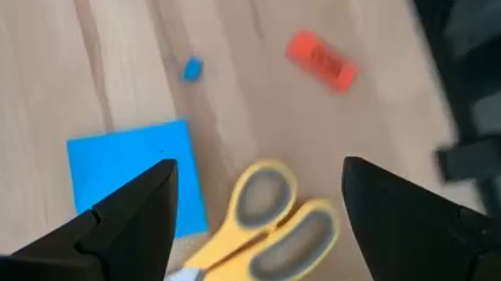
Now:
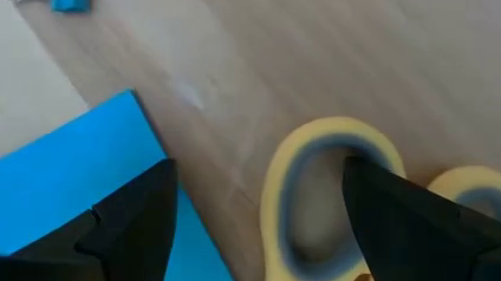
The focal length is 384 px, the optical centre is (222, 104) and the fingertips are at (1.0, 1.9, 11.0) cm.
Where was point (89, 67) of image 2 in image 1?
[184, 105]
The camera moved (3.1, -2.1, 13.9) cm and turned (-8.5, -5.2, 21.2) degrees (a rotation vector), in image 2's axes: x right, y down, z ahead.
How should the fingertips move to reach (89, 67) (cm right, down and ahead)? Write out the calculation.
Match in image 1: (184, 105)
Lens distortion: small
Without the rotation = (184, 105) rotated by (8.5, 5.2, -21.2) degrees = (211, 56)
Disparity in x = 211 - 89 = 122 px
Pixels from centre = 211 - 222 = -11 px
Depth = (focal length * move right - pixels from centre * move ahead) / disparity = (384 * 3.1 - (-11) * 13.9) / 122 = (1190.4 - (-152.9)) / 122 = 1343.3 / 122 = 11.0 cm
Right of the camera = (x - centre x) * depth / focal length = (89 - 222) * 11.0 / 384 = -3.8 cm
Down from the camera = (y - centre y) * depth / focal length = (67 - 104) * 11.0 / 384 = -1.1 cm
Offset = (right, down, depth) - fingertips = (-3.8, -1.1, 11.0) - (1.0, 1.9, 11.0) = (-4.8, -3.0, 0.0) cm
Between the fingers? no
